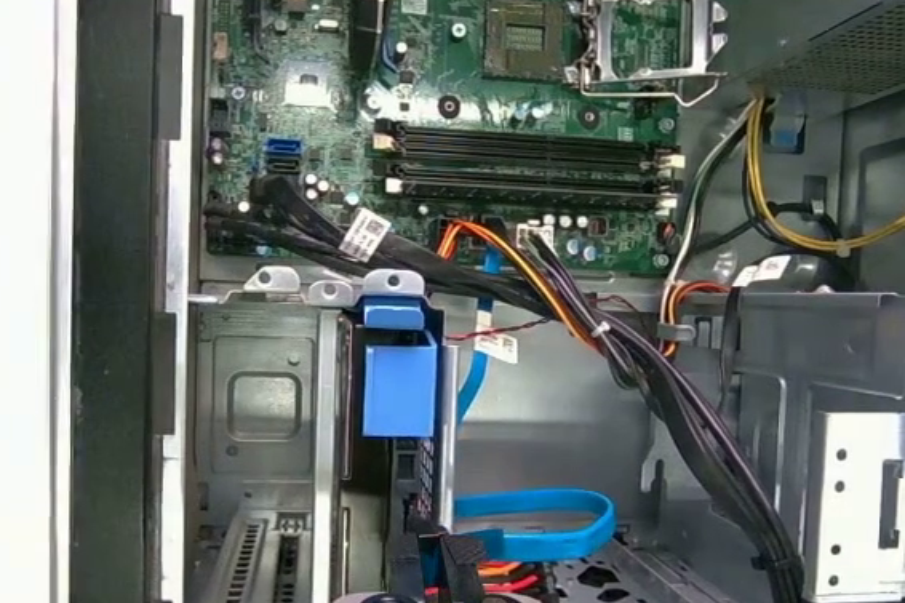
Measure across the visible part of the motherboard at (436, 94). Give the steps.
Actual size ~ 24.3 cm
Edges: (209, 87), (675, 102)
Size in the image = sqrt((675 - 209)**2 + (102 - 87)**2) = 466 px
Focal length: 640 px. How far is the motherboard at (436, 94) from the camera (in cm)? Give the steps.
Distance = focal length * actual size / size in the image = 640 * 24.3 / 466 = 33.4 cm
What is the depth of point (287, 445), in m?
0.335
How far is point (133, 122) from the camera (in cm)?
15.7
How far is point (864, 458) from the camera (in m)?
0.198
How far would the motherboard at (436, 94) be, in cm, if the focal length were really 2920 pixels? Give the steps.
Distance = focal length * actual size / size in the image = 2920 * 24.3 / 466 = 152.3 cm
